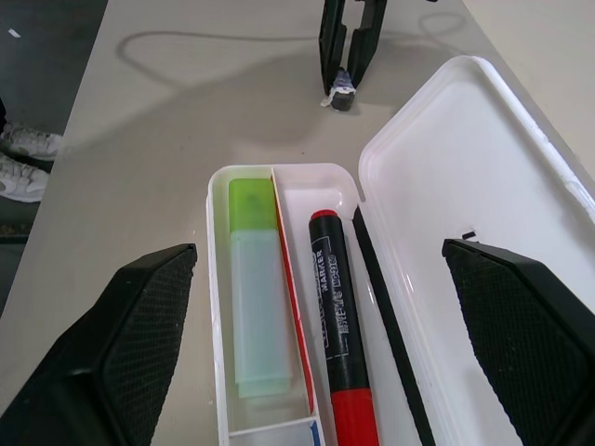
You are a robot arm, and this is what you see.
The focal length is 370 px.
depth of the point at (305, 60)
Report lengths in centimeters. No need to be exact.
33
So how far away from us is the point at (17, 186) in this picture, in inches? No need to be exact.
36
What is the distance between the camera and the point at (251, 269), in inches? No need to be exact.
8
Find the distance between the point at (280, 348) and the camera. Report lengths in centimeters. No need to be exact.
17
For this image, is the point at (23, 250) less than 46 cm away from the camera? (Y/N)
Y
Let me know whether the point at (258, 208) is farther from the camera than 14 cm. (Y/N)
Y
